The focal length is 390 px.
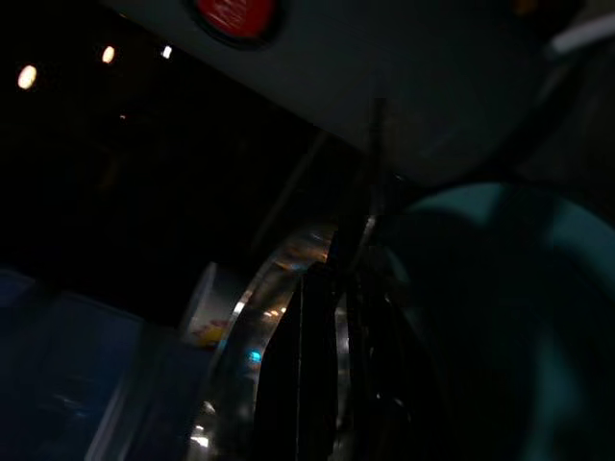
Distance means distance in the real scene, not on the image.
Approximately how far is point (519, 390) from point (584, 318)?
0.102 ft

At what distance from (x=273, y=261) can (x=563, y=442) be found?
0.142 m

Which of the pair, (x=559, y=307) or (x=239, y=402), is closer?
(x=559, y=307)

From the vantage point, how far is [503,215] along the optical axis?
5.99 inches

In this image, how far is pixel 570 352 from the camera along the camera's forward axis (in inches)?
4.61

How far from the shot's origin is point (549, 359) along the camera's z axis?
12.2 cm

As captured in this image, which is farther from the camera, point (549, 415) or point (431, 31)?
point (431, 31)

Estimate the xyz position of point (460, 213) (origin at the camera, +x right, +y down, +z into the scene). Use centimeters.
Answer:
(6.6, -0.6, 17.1)

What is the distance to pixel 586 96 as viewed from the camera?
20.3 cm

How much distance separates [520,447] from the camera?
0.390 feet

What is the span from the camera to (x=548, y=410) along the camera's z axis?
0.117m

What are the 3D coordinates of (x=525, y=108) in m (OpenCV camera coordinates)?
(0.122, -0.068, 0.220)

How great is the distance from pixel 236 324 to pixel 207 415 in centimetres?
5.0

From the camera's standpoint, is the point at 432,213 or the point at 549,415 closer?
the point at 549,415

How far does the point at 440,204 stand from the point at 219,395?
0.503ft

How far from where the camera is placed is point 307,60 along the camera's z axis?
177mm

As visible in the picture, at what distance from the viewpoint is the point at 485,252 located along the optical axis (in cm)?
15.7

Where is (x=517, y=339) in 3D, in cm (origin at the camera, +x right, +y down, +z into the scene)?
(7.1, 3.9, 13.3)

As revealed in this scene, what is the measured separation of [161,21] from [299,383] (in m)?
0.169

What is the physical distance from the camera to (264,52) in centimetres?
17.5

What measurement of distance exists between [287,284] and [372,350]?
13.3cm
